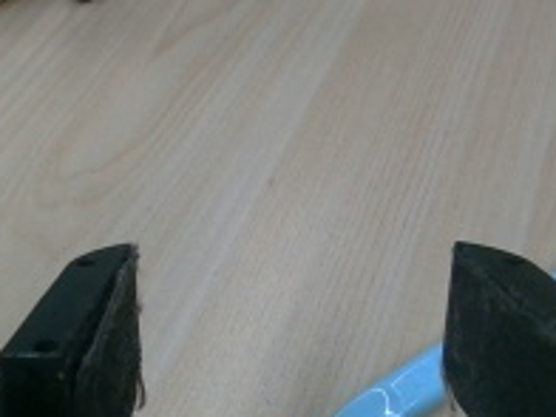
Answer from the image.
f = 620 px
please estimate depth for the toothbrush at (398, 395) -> Around 152 millimetres
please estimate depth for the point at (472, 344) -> Around 95 millimetres
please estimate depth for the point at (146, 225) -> Around 197 millimetres
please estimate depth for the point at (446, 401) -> Around 157 millimetres
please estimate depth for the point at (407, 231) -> Around 189 millimetres
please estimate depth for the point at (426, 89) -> Around 225 millimetres
